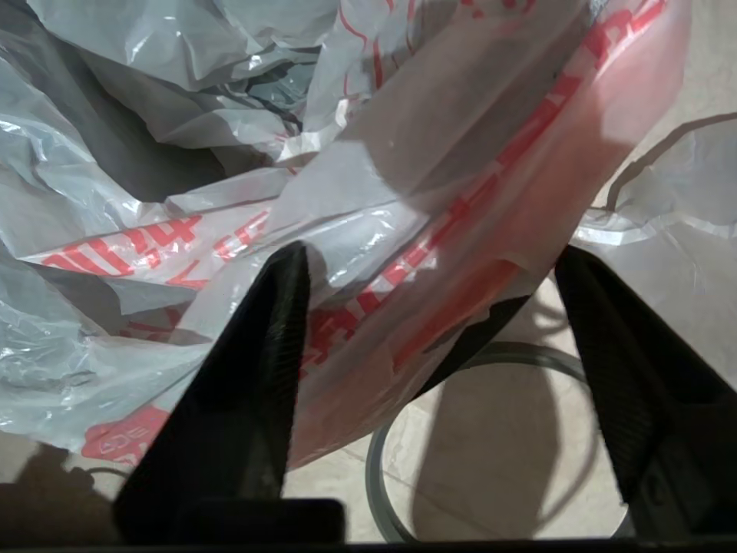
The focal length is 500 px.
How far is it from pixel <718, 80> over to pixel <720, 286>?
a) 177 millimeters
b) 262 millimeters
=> a)
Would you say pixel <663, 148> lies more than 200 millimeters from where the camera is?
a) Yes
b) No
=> a)
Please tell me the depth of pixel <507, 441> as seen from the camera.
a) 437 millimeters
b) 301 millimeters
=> a)
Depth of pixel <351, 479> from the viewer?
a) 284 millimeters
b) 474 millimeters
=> b)
